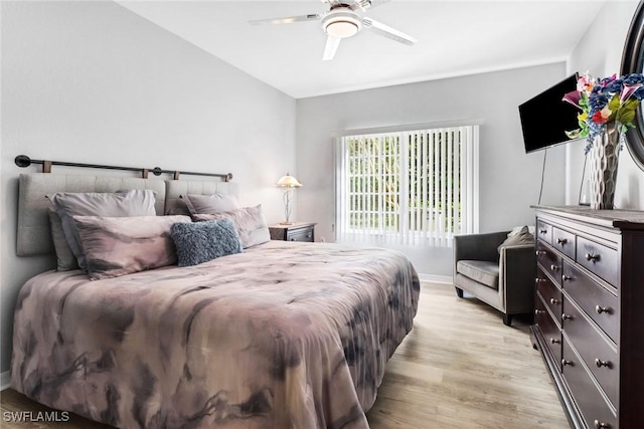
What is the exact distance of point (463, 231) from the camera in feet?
13.7

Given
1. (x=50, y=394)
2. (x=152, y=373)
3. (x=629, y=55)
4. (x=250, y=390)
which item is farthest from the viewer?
(x=629, y=55)

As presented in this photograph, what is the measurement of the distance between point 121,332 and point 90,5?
2.47 m

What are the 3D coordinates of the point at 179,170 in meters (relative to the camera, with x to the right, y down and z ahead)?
(-1.42, -0.44, 3.20)

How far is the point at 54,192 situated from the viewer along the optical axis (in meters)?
2.12

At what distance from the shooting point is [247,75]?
4102mm

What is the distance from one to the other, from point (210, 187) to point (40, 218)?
58.6 inches

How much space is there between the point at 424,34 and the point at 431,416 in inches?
125

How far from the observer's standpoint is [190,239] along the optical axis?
2.21 metres

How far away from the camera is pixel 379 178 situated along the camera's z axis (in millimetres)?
4680

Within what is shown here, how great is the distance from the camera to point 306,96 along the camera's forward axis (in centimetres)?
512

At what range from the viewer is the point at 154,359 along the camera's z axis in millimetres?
1386

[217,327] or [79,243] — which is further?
[79,243]

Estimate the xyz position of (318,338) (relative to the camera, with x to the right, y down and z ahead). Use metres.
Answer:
(-0.01, 0.47, 1.21)

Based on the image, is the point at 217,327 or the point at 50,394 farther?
the point at 50,394

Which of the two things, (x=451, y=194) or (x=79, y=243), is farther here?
(x=451, y=194)

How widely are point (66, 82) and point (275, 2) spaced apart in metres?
1.67

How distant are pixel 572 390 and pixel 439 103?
3570mm

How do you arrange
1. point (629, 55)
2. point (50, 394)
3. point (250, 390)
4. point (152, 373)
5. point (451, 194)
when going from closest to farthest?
1. point (250, 390)
2. point (152, 373)
3. point (50, 394)
4. point (629, 55)
5. point (451, 194)

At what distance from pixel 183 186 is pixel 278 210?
1.92 metres

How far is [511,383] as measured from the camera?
2021mm

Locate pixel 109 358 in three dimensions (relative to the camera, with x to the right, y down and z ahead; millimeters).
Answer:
(-998, 675, 1505)

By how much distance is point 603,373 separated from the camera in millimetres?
1227
